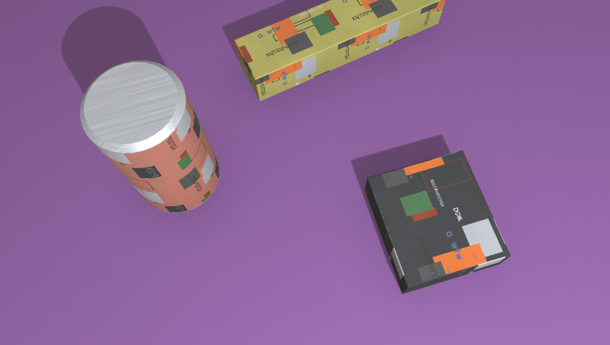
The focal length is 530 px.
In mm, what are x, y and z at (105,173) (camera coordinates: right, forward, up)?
(-167, 441, -1)

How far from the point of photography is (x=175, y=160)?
346 mm

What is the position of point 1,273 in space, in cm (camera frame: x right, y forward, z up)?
(-23.6, 41.1, -7.9)

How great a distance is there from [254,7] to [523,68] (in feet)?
0.827

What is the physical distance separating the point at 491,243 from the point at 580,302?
0.083m

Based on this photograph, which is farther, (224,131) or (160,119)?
(224,131)

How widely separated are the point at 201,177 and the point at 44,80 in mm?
201

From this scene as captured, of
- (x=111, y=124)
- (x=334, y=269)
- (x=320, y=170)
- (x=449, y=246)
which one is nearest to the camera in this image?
(x=111, y=124)

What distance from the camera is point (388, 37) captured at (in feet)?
1.536

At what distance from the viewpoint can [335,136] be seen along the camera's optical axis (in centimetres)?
44.7

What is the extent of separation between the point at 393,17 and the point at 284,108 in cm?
12.0

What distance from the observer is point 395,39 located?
0.477m

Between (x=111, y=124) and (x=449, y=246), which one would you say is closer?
(x=111, y=124)

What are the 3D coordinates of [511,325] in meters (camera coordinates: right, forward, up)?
(0.150, 0.384, -0.111)

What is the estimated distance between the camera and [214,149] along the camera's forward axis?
0.446 m

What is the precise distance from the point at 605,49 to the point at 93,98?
428 mm

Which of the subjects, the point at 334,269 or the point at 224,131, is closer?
the point at 334,269

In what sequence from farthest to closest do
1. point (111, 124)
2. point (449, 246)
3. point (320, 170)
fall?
point (320, 170), point (449, 246), point (111, 124)

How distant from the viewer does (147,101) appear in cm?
32.5

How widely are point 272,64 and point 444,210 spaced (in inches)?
7.12

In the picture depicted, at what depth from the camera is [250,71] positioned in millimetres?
434

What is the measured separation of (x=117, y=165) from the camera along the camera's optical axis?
34.4 centimetres

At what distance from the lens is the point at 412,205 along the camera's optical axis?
0.391 m
